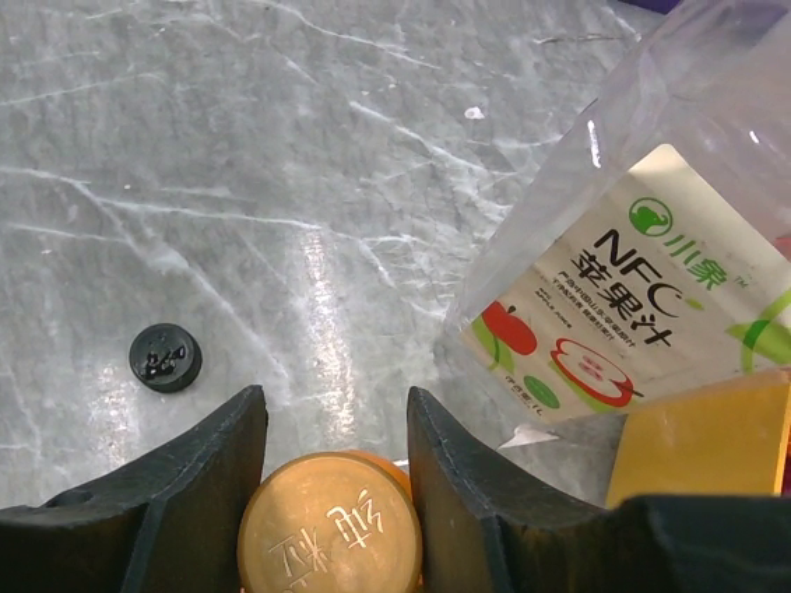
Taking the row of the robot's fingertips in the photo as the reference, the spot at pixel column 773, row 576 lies below it.
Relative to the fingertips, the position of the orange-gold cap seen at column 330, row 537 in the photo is lower.
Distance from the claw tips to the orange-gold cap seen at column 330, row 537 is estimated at 0.051 m.
